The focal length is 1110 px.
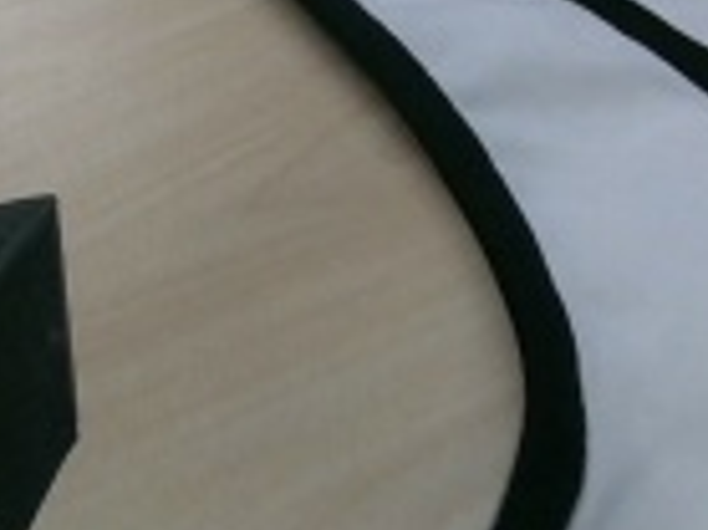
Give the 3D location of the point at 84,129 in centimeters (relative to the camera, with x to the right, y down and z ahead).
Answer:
(-5.2, -2.6, 21.4)

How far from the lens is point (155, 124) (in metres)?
0.214

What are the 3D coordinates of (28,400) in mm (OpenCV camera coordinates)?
(-26, 11, 92)

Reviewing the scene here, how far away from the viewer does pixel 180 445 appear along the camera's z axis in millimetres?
176

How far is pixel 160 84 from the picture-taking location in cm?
22.0

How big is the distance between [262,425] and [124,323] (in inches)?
1.22

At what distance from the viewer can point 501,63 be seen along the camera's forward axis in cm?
21.7

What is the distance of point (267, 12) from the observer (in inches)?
9.06

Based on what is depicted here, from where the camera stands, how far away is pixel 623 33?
0.218 metres

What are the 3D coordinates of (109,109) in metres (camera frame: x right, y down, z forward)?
(-0.048, -0.031, 0.217)

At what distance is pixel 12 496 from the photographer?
90 millimetres

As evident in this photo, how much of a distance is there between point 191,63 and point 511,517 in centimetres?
11.4

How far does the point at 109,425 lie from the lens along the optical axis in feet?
0.585

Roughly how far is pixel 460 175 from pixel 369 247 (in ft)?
0.069

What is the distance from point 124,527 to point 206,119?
0.081 metres

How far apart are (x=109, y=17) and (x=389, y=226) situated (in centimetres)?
8.2

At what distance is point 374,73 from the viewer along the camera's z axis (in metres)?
0.213

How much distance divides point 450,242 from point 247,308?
37 millimetres
